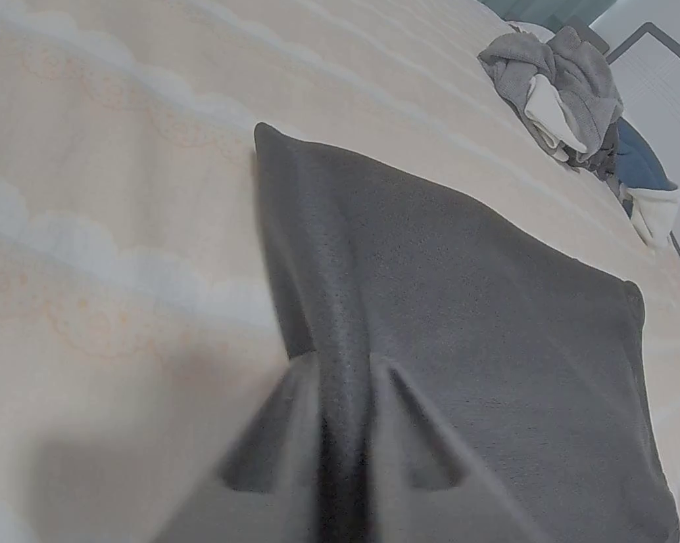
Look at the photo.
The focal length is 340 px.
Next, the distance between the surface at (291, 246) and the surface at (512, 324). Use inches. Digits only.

4.7

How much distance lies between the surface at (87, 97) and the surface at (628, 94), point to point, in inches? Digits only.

60.9

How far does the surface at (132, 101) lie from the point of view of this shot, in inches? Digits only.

4.1

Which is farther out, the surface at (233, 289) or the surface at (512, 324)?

surface at (512, 324)

